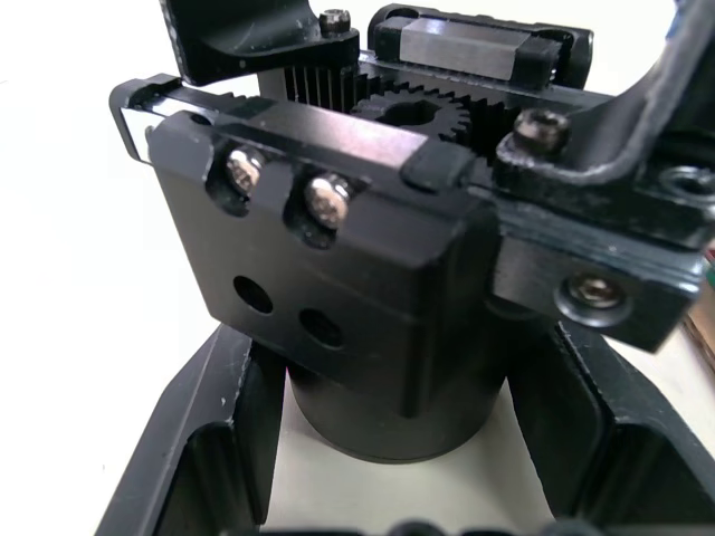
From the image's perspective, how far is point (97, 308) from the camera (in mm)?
114

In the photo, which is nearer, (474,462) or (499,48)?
(499,48)

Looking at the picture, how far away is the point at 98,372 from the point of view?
10.1 centimetres

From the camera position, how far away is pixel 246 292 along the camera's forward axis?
0.061 meters

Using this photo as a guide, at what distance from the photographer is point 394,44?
2.83 inches

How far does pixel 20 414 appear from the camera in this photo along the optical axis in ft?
0.305

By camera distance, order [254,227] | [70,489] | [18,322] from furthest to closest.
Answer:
[18,322]
[70,489]
[254,227]

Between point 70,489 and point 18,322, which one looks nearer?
point 70,489

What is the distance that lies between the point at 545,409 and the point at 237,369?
0.049 metres

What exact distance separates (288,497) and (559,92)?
0.082 m

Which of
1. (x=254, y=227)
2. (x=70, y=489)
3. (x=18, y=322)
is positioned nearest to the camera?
(x=254, y=227)

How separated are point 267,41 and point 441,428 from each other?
6.7 centimetres

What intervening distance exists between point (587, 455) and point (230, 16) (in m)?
0.080

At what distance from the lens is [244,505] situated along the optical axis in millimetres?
65

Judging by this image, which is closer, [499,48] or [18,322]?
[499,48]

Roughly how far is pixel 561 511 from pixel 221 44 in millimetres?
86

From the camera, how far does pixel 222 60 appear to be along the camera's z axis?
63mm

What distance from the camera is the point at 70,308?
0.374ft

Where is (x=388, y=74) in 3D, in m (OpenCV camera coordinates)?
(0.005, -0.030, 0.070)

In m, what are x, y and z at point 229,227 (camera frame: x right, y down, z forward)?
(-0.015, -0.004, 0.052)

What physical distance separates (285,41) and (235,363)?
0.164ft

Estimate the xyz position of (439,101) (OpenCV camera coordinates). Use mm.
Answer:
(11, -23, 61)

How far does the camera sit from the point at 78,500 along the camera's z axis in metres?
0.081
